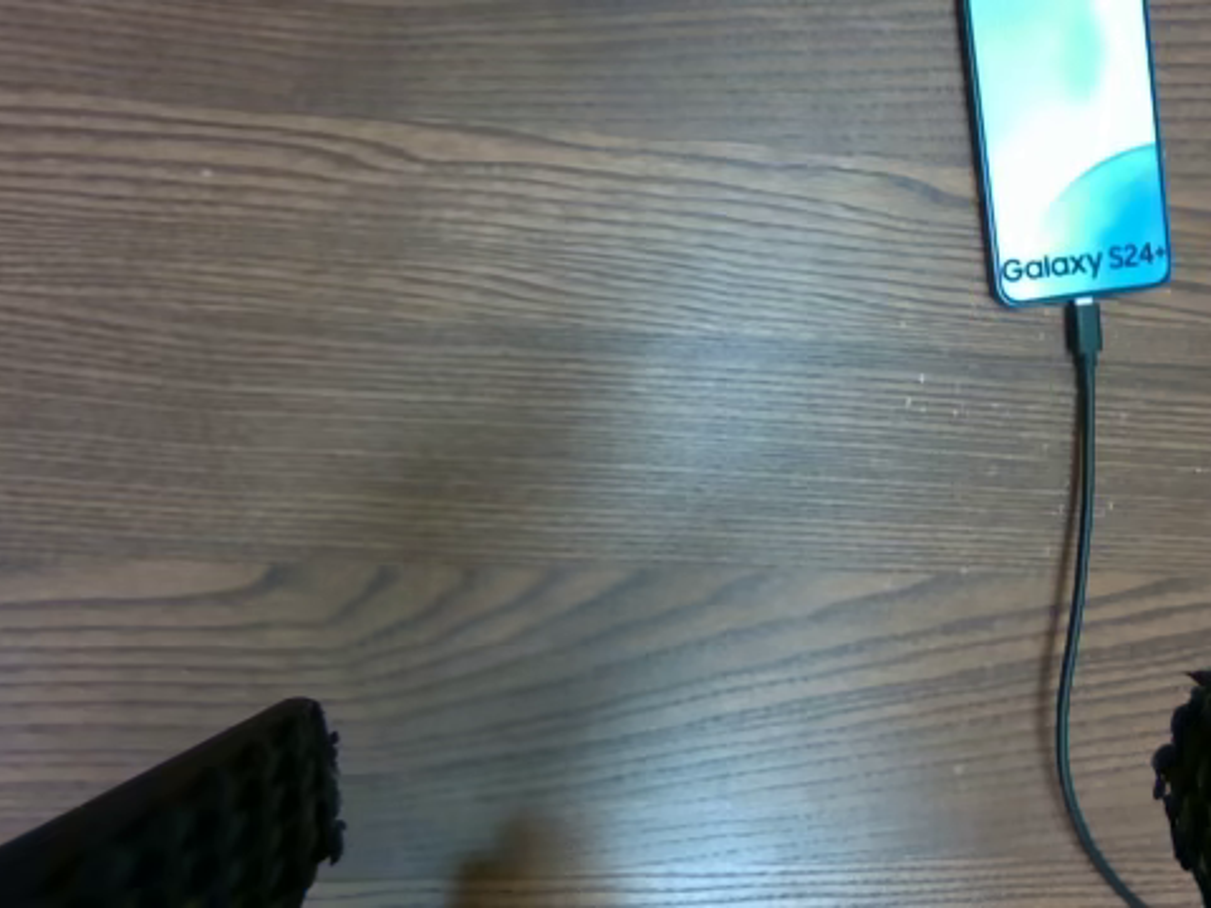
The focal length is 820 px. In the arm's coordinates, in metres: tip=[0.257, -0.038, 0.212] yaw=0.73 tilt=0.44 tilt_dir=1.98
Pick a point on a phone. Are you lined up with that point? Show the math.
Phone: pixel (1060, 51)
Going straight down, the gripper lands at: (639, 520)
Error right in the picture ≈ 0.163 m
Error up in the picture ≈ 0.185 m
Picture right, in the arm's axes = (cos(yaw), sin(yaw)) = (cos(0.73), sin(0.73)) = (0.745, 0.667)
Picture up, in the arm's axes = (-sin(yaw), cos(yaw)) = (-0.667, 0.745)
Move = error right × picture right + error up × picture up = 0.163 × (0.745, 0.667) + 0.185 × (-0.667, 0.745) = (-0.002, 0.247) m
Target = tip + move = (0.257, -0.038) + (-0.002, 0.247) = (0.255, 0.209) m
Length of the move = √((-0.002)² + 0.247²) = 0.247 m
Lined up (within 0.02 m)? 0.247 ≥ 0.02, so no
